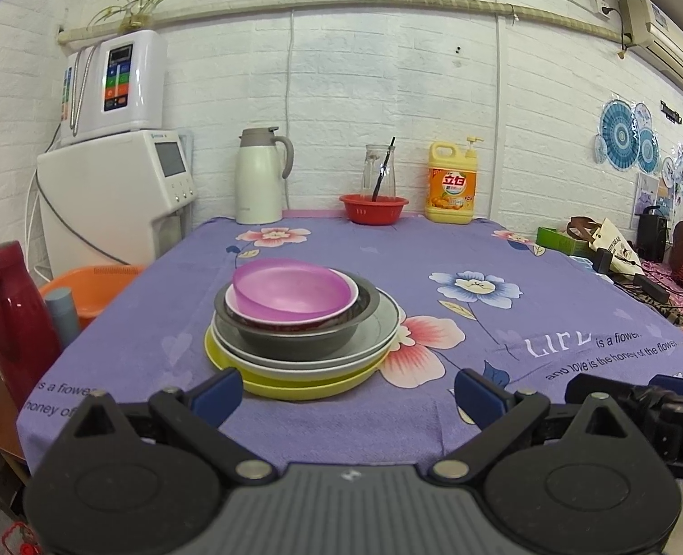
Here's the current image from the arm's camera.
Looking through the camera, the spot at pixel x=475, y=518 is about 42 millimeters away.
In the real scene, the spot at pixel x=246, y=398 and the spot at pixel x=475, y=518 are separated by 232 millimeters, point to point.
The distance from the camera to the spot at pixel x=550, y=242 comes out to 1006 millimeters.
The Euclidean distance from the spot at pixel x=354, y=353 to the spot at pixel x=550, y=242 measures 1055 millimeters.
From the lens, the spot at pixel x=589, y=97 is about 896 millimeters away.
